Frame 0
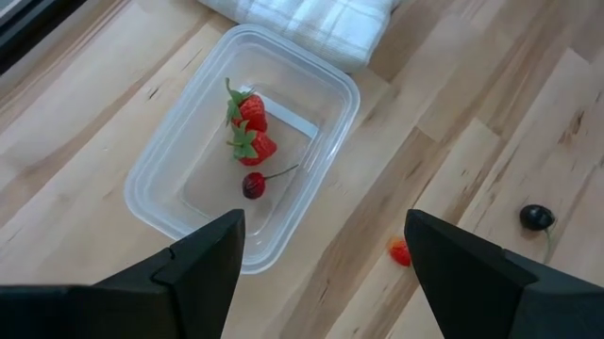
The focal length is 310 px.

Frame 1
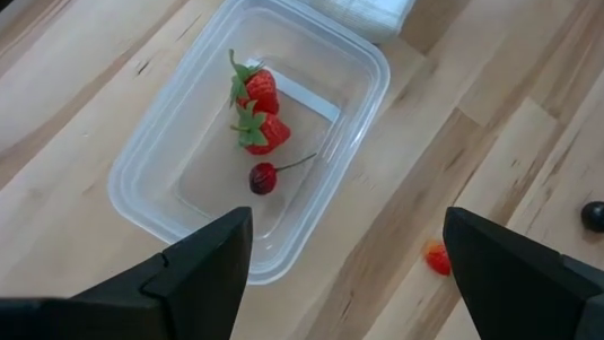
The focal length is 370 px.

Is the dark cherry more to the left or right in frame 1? Right.
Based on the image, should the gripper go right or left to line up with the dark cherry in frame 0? Right.
